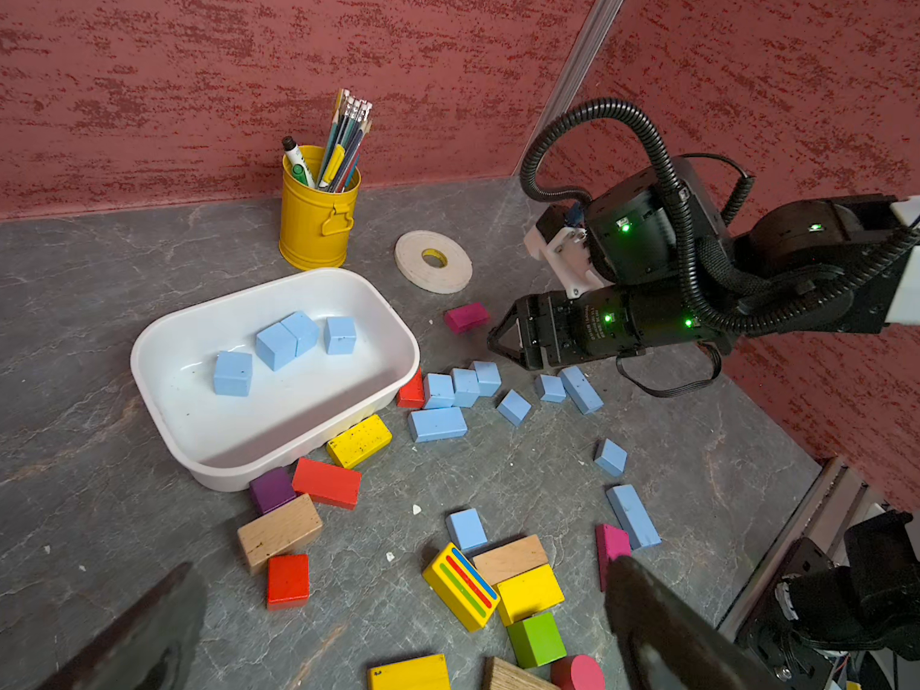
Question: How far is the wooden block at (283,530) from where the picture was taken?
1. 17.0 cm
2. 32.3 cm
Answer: 2. 32.3 cm

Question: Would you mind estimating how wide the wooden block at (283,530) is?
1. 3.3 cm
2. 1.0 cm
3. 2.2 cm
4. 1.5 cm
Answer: 1. 3.3 cm

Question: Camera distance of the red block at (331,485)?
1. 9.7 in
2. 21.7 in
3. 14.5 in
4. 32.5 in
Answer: 3. 14.5 in

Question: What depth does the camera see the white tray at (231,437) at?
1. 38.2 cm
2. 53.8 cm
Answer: 1. 38.2 cm

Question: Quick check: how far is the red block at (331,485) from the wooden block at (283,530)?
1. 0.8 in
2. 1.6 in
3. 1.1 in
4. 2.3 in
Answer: 4. 2.3 in

